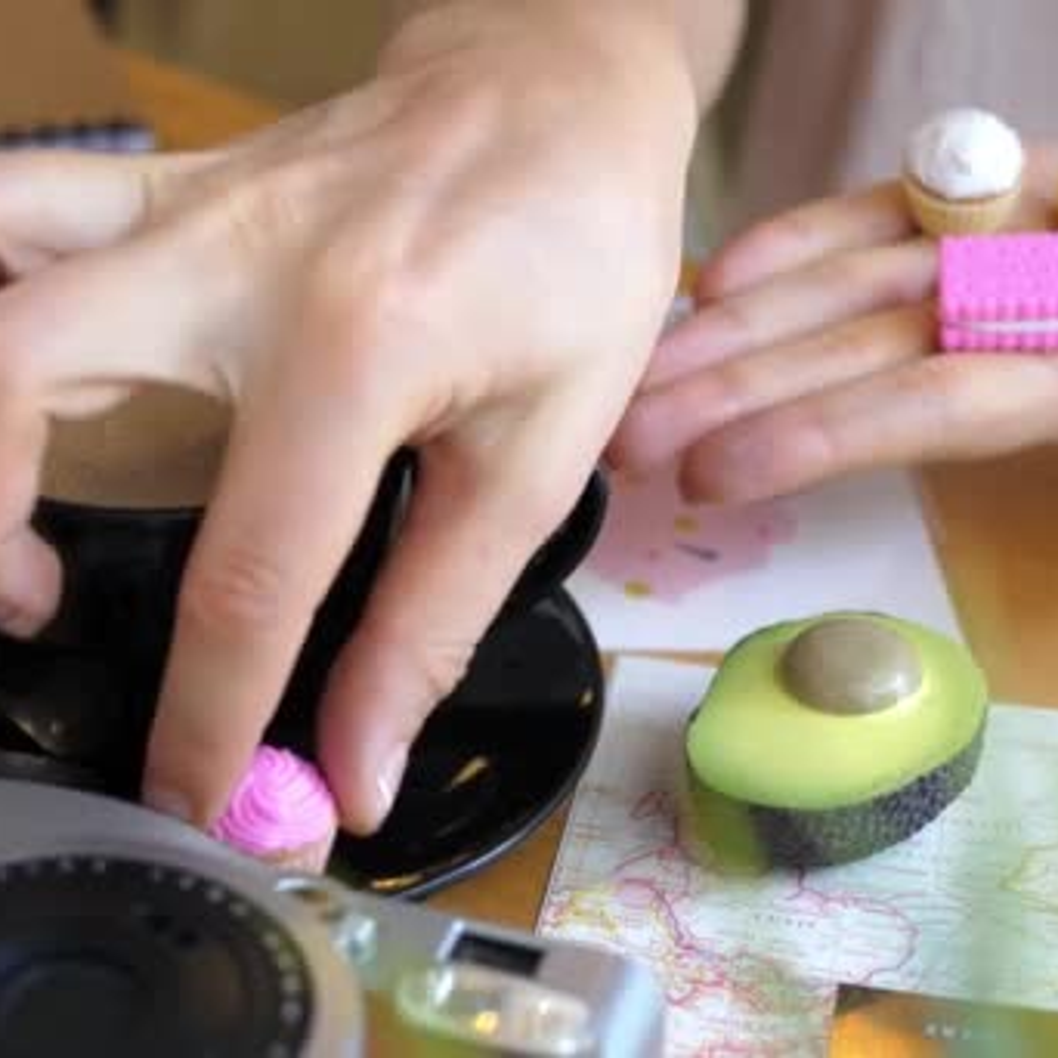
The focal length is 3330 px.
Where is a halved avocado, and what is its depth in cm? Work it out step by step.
Pixel: (830, 740)
Edges: (685, 815), (979, 669)
Apparent span = √((979 − 685)² + (815 − 669)²) = 328 px
Physical span ≈ 5.7 cm
Depth = focal length × physical span / apparent span = 3330 × 5.7 / 328 = 57.9 cm
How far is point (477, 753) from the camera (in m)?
0.599
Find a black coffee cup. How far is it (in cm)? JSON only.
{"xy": [137, 620], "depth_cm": 55.9}
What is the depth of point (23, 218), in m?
0.564
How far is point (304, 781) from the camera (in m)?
0.563
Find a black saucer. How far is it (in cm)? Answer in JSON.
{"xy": [406, 858], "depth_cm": 57.6}
